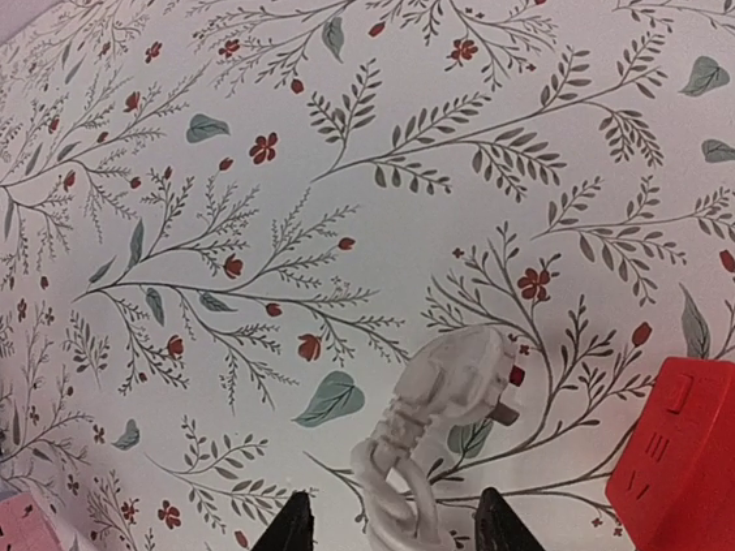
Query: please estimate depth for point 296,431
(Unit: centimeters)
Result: roughly 18.5 cm
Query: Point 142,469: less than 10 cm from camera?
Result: no
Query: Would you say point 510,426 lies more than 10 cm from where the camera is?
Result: yes
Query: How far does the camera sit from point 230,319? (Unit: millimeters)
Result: roughly 204 mm
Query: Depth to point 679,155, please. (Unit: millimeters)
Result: roughly 151 mm
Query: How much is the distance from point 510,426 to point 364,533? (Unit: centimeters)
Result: roughly 7.8 cm
